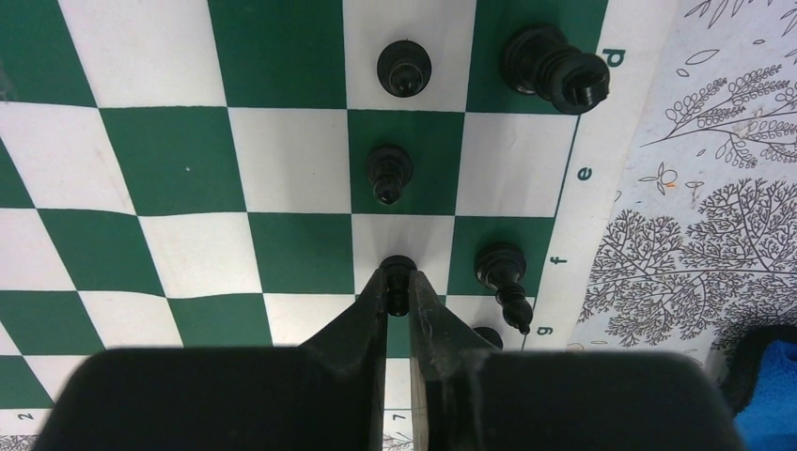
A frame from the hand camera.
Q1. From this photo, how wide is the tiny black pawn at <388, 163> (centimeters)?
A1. approximately 1.5 cm

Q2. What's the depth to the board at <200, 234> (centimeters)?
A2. approximately 14.7 cm

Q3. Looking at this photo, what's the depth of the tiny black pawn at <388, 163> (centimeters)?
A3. approximately 12.9 cm

